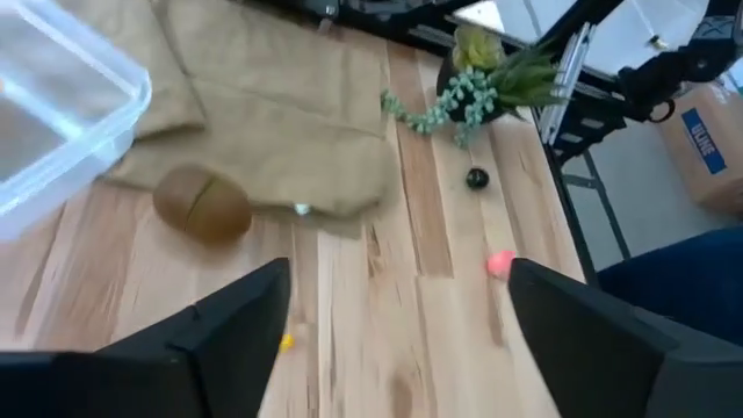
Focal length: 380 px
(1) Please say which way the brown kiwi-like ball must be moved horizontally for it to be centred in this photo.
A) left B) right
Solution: B
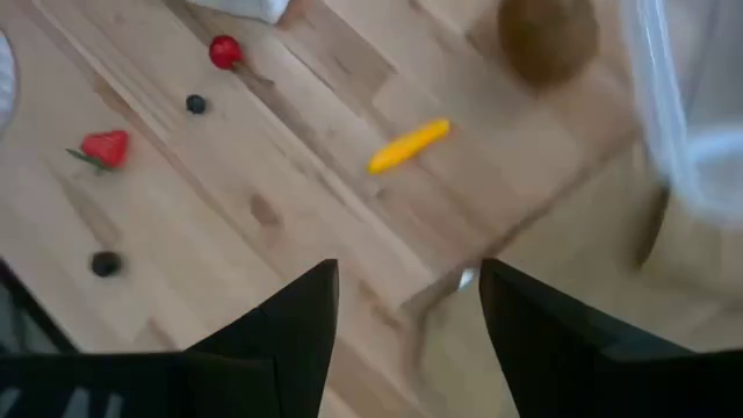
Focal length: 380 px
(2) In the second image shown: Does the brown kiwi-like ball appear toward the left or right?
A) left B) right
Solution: B
